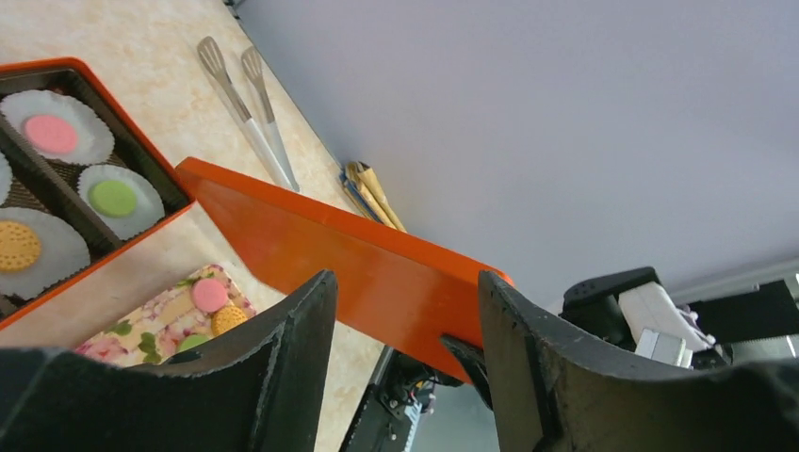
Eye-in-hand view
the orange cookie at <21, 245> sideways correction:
Left 35.9 cm
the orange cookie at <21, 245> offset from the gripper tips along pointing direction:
14.6 cm
